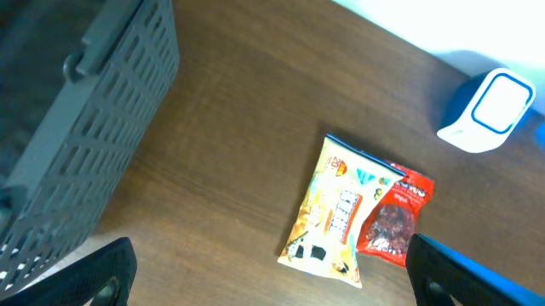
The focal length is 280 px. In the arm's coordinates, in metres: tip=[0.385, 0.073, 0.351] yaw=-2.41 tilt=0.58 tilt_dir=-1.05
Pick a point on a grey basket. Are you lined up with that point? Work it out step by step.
Grey basket: pixel (89, 55)
Where the gripper would land: (241, 198)
Offset right in the picture ~ -0.122 m
Offset up in the picture ~ 0.116 m
Picture right, in the arm's axes = (cos(yaw), sin(yaw)) = (cos(-2.41), sin(-2.41)) = (-0.744, -0.668)
Picture up, in the arm's axes = (-sin(yaw), cos(yaw)) = (0.668, -0.744)
Move = offset right * picture right + offset up * picture up = -0.122 * (-0.744, -0.668) + 0.116 * (0.668, -0.744) = (0.168, -0.005) m
Goal = tip + move = (0.385, 0.073) + (0.168, -0.005) = (0.553, 0.068) m
Distance to move = sqrt(0.168**2 + (-0.005)**2) = 0.168 m
Lined up (within 0.02 m)? 0.168 >= 0.02, so no
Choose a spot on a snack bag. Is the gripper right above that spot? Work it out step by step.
Snack bag: pixel (354, 178)
Where the gripper would land: (241, 198)
Offset right in the picture ~ 0.174 m
Offset up in the picture ~ 0.035 m
Picture right, in the arm's axes = (cos(yaw), sin(yaw)) = (cos(-2.41), sin(-2.41)) = (-0.744, -0.668)
Picture up, in the arm's axes = (-sin(yaw), cos(yaw)) = (0.668, -0.744)
Move = offset right * picture right + offset up * picture up = 0.174 * (-0.744, -0.668) + 0.035 * (0.668, -0.744) = (-0.106, -0.142) m
Goal = tip + move = (0.385, 0.073) + (-0.106, -0.142) = (0.279, -0.069) m
Distance to move = sqrt((-0.106)**2 + (-0.142)**2) = 0.177 m
Lined up (within 0.02 m)? 0.177 >= 0.02, so no
